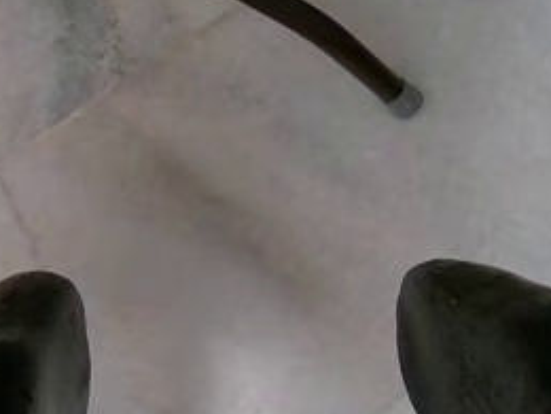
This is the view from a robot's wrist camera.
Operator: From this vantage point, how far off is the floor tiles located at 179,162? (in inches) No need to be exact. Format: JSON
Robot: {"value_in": 26}
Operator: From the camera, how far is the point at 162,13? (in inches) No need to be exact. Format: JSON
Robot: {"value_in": 27}
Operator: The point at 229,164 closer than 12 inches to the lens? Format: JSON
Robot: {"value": false}
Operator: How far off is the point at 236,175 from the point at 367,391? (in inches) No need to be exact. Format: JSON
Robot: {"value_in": 8}
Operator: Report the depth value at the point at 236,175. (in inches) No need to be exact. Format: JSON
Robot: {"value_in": 27}
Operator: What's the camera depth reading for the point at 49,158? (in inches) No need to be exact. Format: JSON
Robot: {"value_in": 26}
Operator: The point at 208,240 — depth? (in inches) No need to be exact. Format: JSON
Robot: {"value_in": 26}
